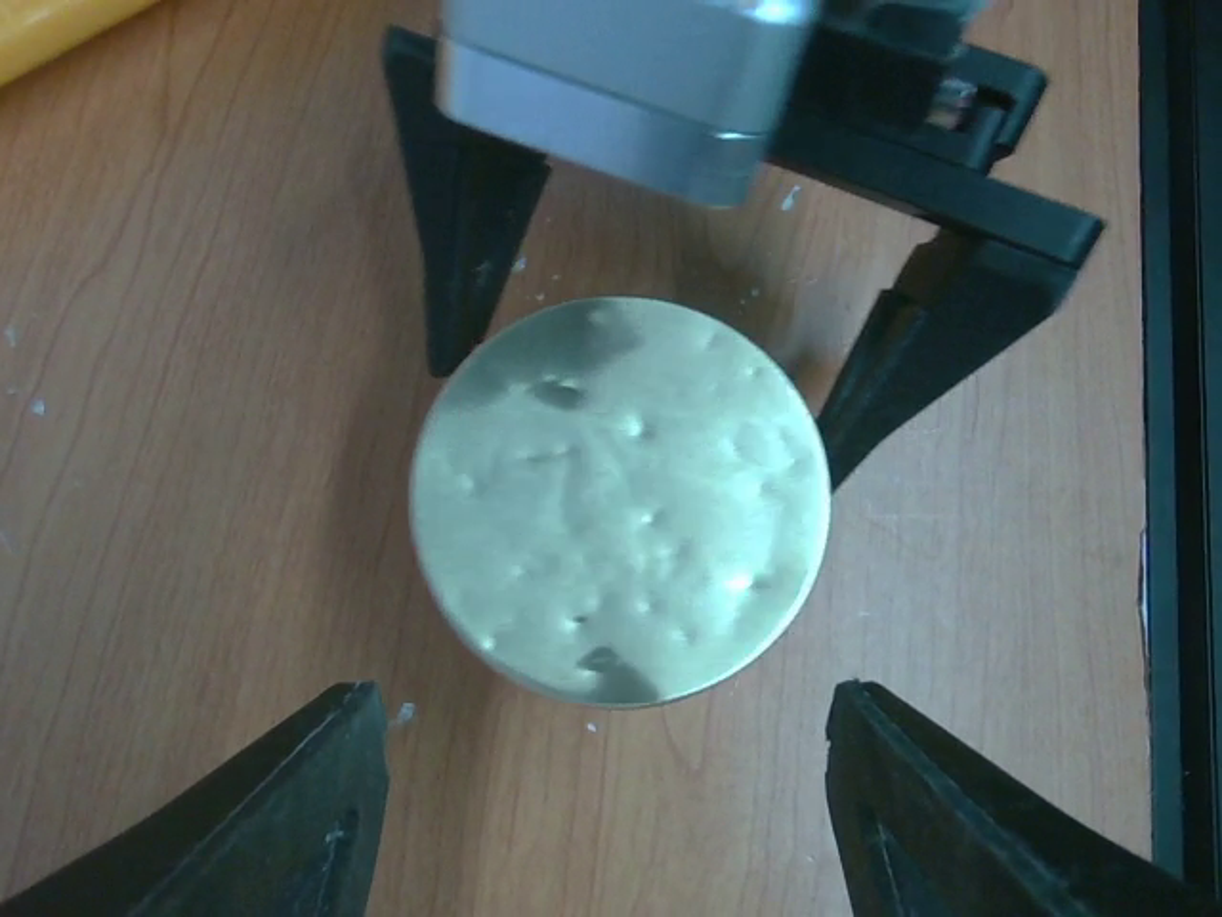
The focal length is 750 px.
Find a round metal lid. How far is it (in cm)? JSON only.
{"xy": [621, 491], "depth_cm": 14.1}
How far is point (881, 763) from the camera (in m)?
0.077
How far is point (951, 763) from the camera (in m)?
0.069
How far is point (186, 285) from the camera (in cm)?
22.2
